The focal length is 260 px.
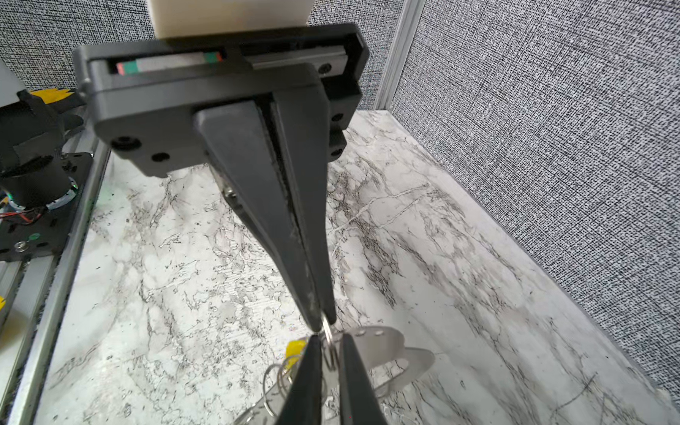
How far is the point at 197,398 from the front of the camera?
260 millimetres

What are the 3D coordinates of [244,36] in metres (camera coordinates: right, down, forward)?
(-0.034, -0.059, 0.087)

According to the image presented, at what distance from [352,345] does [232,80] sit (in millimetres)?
91

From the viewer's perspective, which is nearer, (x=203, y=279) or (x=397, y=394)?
(x=397, y=394)

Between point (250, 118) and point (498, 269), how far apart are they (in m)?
0.507

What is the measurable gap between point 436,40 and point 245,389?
2.629 ft

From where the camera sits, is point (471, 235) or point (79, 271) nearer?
point (79, 271)

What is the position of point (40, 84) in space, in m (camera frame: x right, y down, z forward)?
(-0.634, -0.253, 0.506)

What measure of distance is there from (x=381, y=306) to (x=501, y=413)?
0.172 metres

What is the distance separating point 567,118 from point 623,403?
403mm

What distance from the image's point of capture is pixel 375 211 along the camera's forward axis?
1.630ft

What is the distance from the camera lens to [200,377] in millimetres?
272

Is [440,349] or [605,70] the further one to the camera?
[605,70]

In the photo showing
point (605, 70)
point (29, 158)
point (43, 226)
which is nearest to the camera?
point (29, 158)

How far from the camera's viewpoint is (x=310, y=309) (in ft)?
0.304

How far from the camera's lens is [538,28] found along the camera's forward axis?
46.9cm

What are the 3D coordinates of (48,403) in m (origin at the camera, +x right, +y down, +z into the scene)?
(-0.271, 0.166, 0.234)

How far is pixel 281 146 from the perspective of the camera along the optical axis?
0.088m

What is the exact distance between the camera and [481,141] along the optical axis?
601 millimetres

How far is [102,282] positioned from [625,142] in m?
0.760

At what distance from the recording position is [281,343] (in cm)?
31.1

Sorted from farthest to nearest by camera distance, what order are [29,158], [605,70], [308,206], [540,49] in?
[540,49] > [605,70] > [29,158] > [308,206]

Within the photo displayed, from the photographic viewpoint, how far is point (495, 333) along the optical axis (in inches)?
15.04
